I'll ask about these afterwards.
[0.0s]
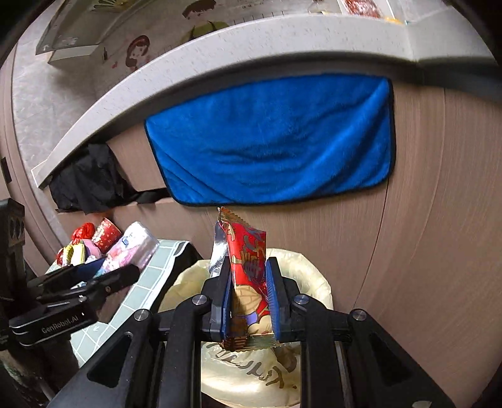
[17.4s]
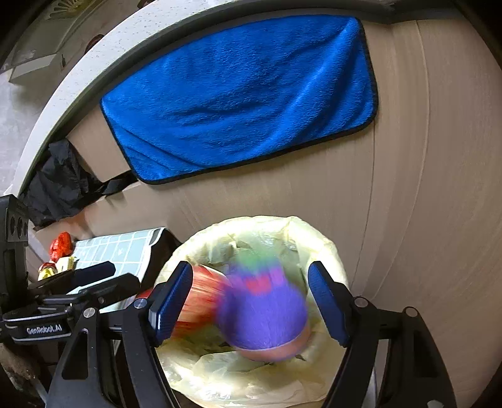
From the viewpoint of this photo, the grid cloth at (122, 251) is 30 cm away.
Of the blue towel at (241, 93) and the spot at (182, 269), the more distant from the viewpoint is the blue towel at (241, 93).
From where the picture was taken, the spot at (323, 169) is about 25 cm away.
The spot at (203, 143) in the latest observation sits 23 cm from the camera.
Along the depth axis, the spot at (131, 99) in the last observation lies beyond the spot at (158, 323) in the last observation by 12 cm.
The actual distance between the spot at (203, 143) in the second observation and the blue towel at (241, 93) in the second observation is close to 8 cm.
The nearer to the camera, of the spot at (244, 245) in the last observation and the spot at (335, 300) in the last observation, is the spot at (335, 300) in the last observation.
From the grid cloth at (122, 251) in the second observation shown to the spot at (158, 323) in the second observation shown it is 31 cm.
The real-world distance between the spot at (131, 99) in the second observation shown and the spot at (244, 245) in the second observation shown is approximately 26 cm.
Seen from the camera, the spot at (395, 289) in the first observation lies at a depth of 27 cm.
